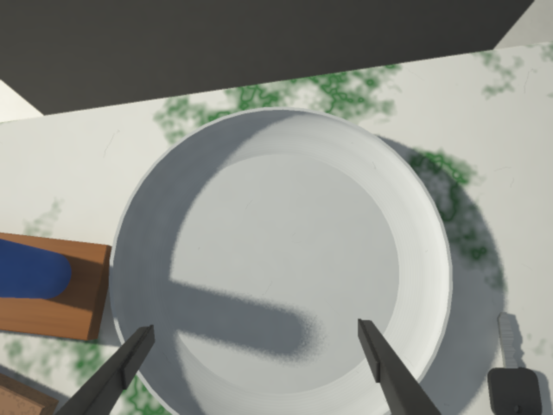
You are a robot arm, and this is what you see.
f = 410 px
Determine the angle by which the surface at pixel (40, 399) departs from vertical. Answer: About 1°.
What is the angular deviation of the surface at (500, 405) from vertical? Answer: About 90°.
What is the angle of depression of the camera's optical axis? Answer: About 76°.
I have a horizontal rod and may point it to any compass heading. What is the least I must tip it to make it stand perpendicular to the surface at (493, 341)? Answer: About 90°.
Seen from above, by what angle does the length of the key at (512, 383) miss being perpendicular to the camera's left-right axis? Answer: About 1°.
